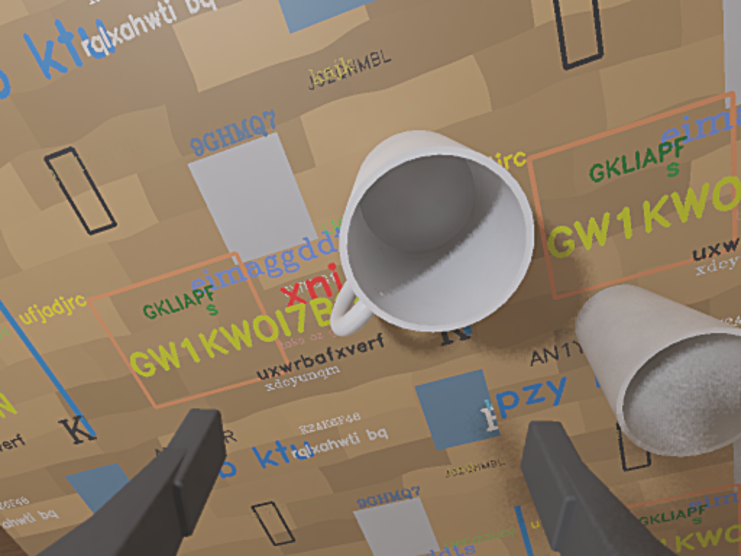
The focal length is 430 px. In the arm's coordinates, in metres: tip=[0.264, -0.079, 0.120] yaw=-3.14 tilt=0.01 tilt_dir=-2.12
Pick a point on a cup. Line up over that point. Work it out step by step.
Cup: at (675, 381)
Going straight down, the gripper lands at: (378, 233)
Offset right in the picture ≈ 0.187 m
Offset up in the picture ≈ -0.081 m
Picture right, in the arm's axes = (cos(yaw), sin(yaw)) = (cos(-3.14), sin(-3.14)) = (-1.000, -0.002)
Picture up, in the arm's axes = (-sin(yaw), cos(yaw)) = (0.002, -1.000)
Move = offset right × picture right + offset up × picture up = 0.187 × (-1.000, -0.002) + (-0.081) × (0.002, -1.000) = (-0.187, 0.081) m
Target = tip + move = (0.264, -0.079) + (-0.187, 0.081) = (0.077, 0.002) m
Distance to move = √((-0.187)² + 0.081²) = 0.204 m
Lined up before moving (within 0.02 m)? 0.204 ≥ 0.02, so no
